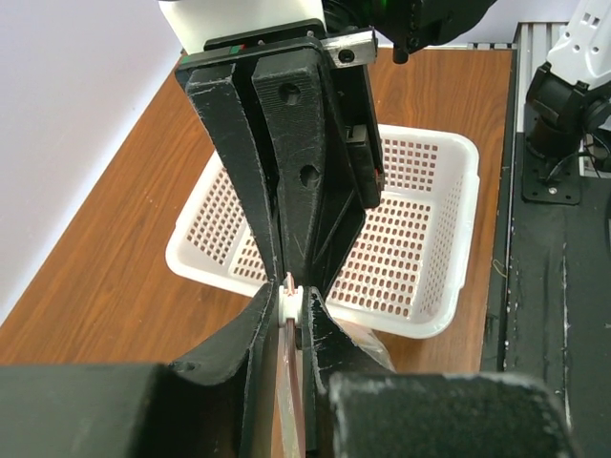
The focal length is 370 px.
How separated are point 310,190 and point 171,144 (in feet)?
2.14

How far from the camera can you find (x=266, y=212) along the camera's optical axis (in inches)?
6.24

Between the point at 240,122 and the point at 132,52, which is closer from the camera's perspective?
the point at 240,122

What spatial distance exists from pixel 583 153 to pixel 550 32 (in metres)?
0.29

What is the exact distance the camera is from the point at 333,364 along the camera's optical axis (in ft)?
0.25

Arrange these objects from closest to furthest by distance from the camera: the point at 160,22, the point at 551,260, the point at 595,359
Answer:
the point at 595,359
the point at 551,260
the point at 160,22

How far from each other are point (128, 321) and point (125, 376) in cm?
58.7

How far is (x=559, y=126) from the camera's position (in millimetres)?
462

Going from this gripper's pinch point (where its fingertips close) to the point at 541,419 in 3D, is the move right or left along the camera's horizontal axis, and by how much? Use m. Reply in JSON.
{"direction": "right", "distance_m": 0.028}

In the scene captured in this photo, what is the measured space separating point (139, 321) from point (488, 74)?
708 millimetres

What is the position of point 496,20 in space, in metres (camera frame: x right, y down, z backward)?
(0.349, -0.398, -0.692)

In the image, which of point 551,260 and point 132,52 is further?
point 132,52

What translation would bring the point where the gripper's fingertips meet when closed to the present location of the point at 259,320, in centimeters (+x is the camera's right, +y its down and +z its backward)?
(-0.7, 0.0, 4.3)

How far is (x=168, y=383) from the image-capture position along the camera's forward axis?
0.130 ft

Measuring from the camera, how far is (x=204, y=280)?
1.427 feet

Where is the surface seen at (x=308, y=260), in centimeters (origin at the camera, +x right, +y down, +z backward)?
(-0.1, 1.2, -15.8)

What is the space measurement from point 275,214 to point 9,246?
0.65 meters

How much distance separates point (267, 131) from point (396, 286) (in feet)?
1.26

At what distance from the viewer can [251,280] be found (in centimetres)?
53.5

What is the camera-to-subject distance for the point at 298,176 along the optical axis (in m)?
0.15

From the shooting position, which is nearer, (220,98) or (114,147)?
(220,98)

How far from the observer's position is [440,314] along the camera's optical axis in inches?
14.39

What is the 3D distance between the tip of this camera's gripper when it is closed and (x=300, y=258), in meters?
0.02

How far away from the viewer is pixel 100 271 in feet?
1.98

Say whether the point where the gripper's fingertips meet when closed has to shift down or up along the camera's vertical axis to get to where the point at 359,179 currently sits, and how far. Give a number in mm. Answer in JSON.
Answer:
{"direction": "up", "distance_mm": 50}

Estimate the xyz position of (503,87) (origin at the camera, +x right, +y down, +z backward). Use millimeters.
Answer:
(330, -249, -633)

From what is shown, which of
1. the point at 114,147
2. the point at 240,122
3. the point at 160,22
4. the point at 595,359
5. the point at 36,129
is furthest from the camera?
the point at 160,22
